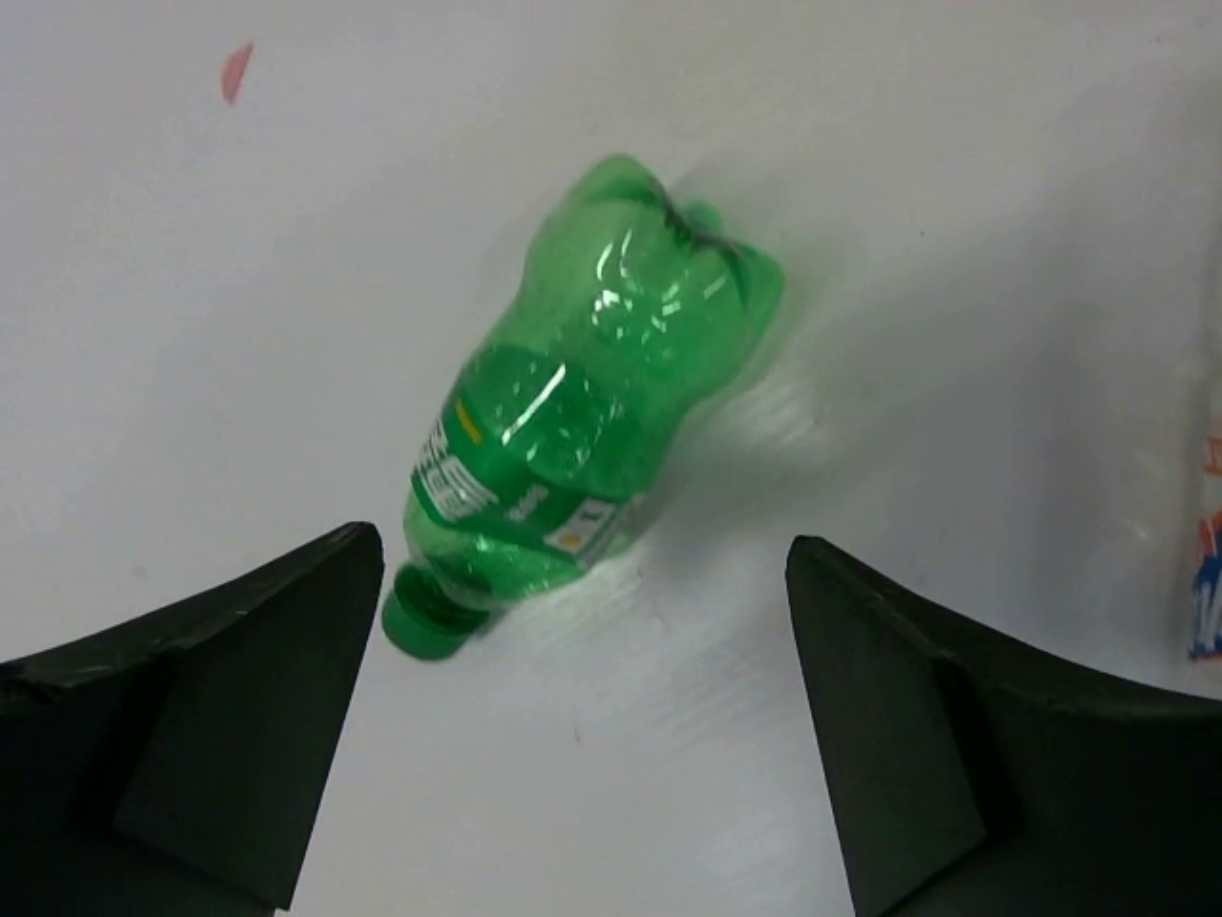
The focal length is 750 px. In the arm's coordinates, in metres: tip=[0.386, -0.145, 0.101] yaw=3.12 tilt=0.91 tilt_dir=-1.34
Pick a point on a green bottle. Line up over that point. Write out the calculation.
Green bottle: pixel (573, 432)
Going straight down, the gripper lands at: (676, 517)
Offset right in the image ≈ -0.011 m
Offset up in the image ≈ 0.024 m
Image right, in the arm's axes = (cos(yaw), sin(yaw)) = (cos(3.12), sin(3.12)) = (-1.000, 0.022)
Image up, in the arm's axes = (-sin(yaw), cos(yaw)) = (-0.022, -1.000)
Move = offset right × image right + offset up × image up = -0.011 × (-1.000, 0.022) + 0.024 × (-0.022, -1.000) = (0.010, -0.024) m
Target = tip + move = (0.386, -0.145) + (0.010, -0.024) = (0.396, -0.169) m
Length of the move = √(0.010² + (-0.024)²) = 0.026 m
Lined up before moving (within 0.02 m)? 0.026 ≥ 0.02, so no
